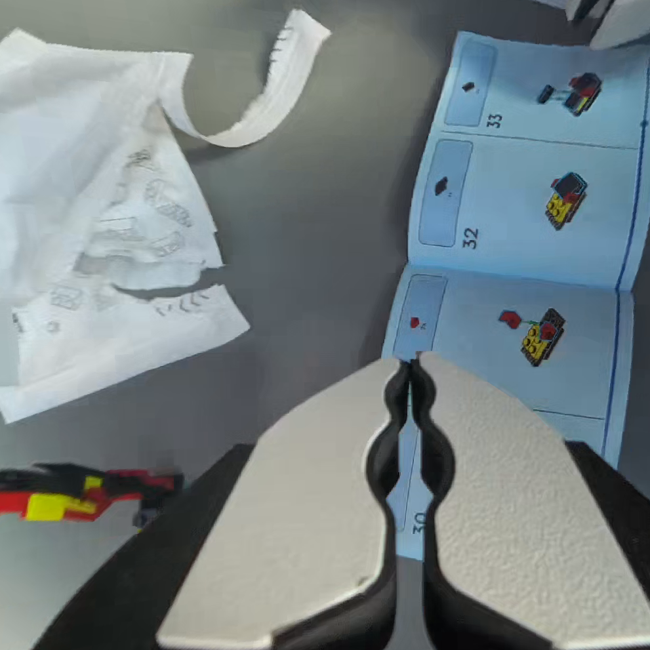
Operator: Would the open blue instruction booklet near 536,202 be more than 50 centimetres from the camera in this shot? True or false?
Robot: False
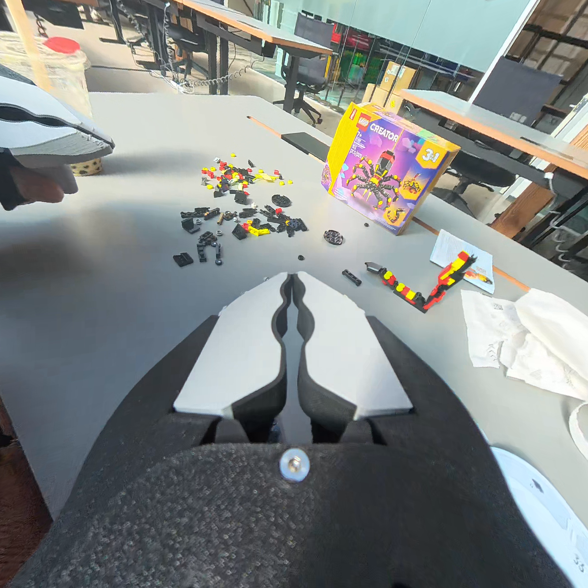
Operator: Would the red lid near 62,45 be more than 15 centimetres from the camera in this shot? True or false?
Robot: True
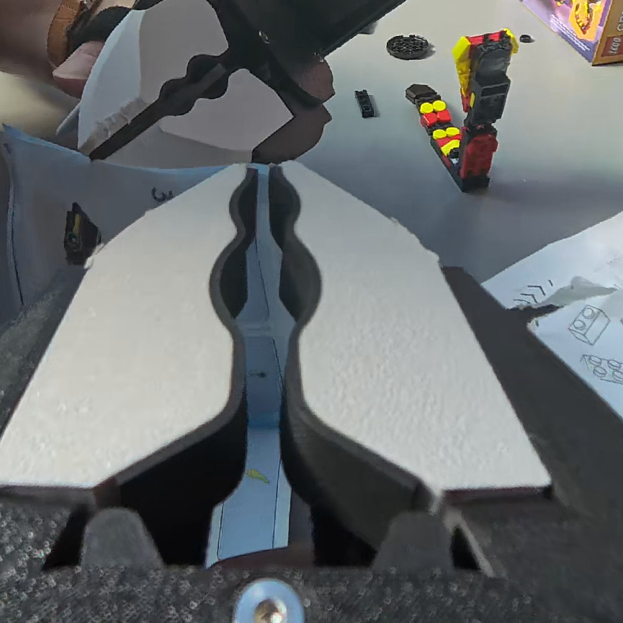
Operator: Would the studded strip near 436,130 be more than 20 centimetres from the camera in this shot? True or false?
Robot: True
